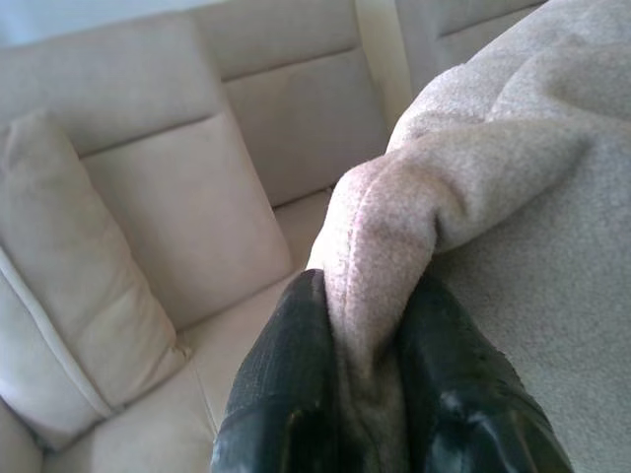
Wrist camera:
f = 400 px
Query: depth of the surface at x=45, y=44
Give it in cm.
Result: Roughly 75.4 centimeters
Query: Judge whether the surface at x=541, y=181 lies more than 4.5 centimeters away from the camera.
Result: Yes
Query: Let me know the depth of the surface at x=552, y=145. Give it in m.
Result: Roughly 0.074 meters
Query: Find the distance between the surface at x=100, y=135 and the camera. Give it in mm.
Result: Roughly 792 millimeters
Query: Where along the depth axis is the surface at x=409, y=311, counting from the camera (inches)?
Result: Roughly 2.7 inches
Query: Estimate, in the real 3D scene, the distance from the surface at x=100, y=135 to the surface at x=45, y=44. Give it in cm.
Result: Roughly 18.8 centimeters
